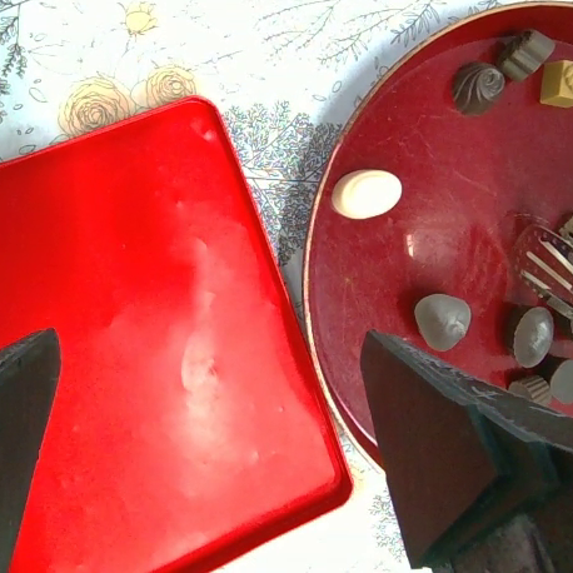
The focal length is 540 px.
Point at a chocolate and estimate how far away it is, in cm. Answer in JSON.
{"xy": [479, 79], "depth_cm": 29.7}
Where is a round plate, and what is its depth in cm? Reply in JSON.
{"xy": [502, 169], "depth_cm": 32.3}
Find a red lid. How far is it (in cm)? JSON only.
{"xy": [96, 240], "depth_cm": 28.3}
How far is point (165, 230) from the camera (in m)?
0.290
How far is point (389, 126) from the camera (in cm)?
30.7
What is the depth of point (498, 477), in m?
0.078
